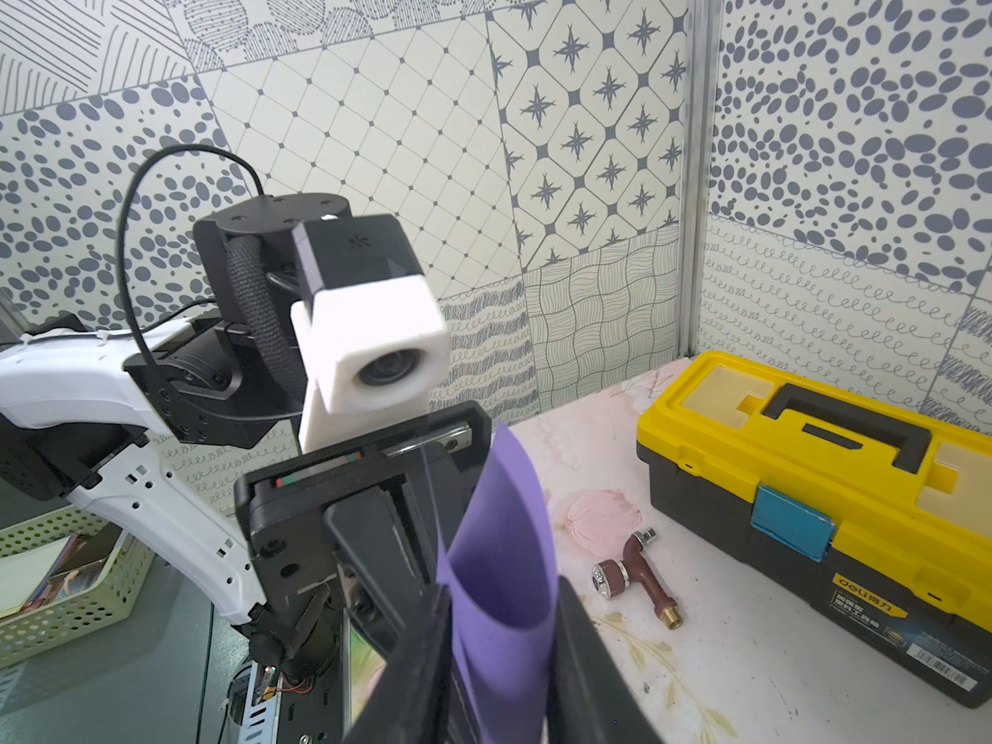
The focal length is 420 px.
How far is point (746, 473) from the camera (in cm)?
44.2
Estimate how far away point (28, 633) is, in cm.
58.5
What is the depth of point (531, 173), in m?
0.65
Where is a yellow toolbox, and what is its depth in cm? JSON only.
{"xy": [925, 528], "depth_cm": 34.3}
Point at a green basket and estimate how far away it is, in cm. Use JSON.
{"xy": [45, 628], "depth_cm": 59.0}
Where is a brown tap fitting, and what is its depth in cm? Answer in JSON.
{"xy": [615, 575], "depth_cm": 51.1}
